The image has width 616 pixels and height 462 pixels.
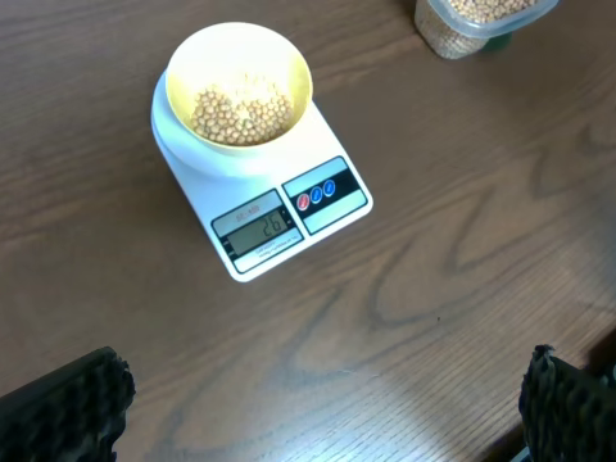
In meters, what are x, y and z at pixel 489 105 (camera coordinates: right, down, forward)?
(0.207, -0.143, 0.463)

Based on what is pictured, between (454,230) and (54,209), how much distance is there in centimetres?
37.8

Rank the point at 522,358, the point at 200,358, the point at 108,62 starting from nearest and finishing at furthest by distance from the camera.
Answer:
the point at 200,358, the point at 522,358, the point at 108,62

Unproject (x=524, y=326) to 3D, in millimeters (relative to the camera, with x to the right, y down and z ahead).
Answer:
(213, 94, 397)

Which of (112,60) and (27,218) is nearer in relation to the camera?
(27,218)

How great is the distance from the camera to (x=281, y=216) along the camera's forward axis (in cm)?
38.4

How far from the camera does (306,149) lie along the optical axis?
40.0 cm

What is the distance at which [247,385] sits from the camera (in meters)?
0.359

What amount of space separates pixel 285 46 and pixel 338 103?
10.1 cm

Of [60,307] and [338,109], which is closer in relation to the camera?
[60,307]

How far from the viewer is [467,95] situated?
18.28 inches

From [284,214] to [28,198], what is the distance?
22.9 centimetres

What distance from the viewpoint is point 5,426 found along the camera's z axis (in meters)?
0.065

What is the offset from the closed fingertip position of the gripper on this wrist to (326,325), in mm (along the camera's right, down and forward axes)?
(13, 52, 284)

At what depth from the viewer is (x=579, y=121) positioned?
47.1 cm

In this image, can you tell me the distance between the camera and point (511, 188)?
43.8 cm

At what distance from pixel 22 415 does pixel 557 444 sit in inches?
3.88

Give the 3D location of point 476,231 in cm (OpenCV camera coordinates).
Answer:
(17.4, 0.1, 41.9)

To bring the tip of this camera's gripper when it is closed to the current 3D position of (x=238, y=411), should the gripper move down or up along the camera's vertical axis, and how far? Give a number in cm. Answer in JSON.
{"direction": "down", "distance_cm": 11.8}

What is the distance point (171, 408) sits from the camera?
13.75 inches

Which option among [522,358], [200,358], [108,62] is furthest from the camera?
[108,62]

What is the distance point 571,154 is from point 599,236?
0.098 metres

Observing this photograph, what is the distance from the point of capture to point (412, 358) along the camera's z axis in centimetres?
37.8

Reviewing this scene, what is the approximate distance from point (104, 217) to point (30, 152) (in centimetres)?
9.5

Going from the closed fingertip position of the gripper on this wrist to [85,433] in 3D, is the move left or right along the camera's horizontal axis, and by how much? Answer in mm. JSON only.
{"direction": "left", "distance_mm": 47}

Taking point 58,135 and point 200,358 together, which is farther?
point 58,135

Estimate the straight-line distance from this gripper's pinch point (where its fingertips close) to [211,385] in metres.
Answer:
0.292
